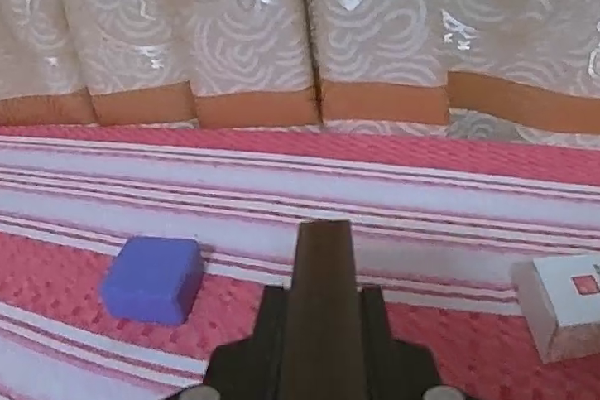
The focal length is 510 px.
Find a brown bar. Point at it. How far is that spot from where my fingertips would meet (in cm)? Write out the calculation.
Where the fingertips would meet: pixel (320, 307), depth ≈ 13.1 cm
Brown bar: pixel (324, 339), depth ≈ 9.6 cm
Ahead = object depth - fingertip depth = 9.6 - 13.1 = -3.5 cm
Right of the fingertips ≈ 0.1 cm
Down from the fingertips ≈ -0.3 cm
Straight-line distance = sqrt(ahead^2 + right^2 + down^2) = sqrt((-3.5)^2 + 0.1^2 + (-0.3)^2) = 3.5 cm
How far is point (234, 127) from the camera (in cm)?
37.4
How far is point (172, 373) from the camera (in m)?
0.19
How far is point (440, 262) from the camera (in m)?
0.24
